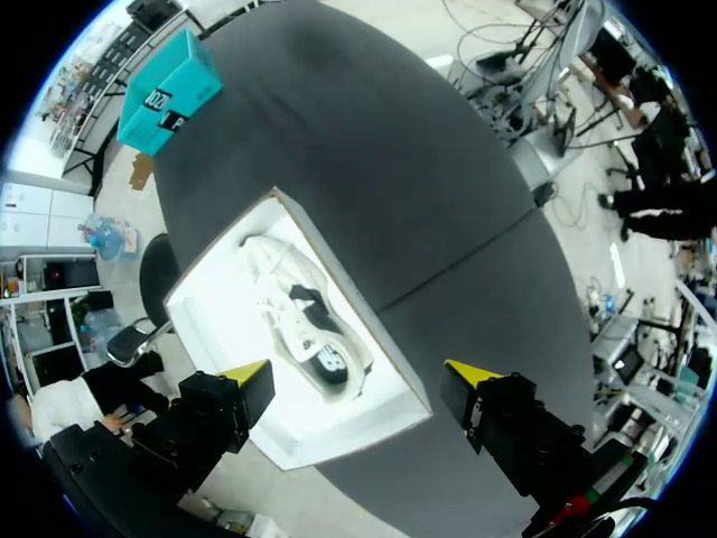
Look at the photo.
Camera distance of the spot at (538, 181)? That's 83.5 cm.
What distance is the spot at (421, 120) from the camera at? Approximately 36.1 cm.
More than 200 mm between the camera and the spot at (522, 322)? yes
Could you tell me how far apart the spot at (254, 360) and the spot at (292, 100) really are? They're about 52.5 cm apart.
